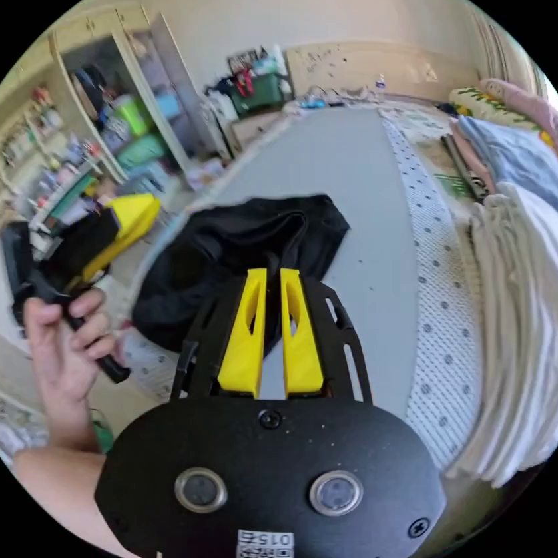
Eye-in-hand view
**Question:** Give me the range from the camera to the spot at pixel [154, 129]. Answer in centimetres. Tell me briefly.
**Answer:** It's roughly 174.8 centimeters from the lens.

**Question:** Can you tell how far the spot at pixel [426, 237] is from the camera? Answer in centimetres. Tell me briefly.
**Answer:** 30.9 centimeters.

**Question:** How far would I have to move to get from the spot at pixel [410, 138] to the spot at pixel [426, 237] in a straight line? Answer in centimetres. Tell me briefly.
**Answer:** About 70.8 centimeters.

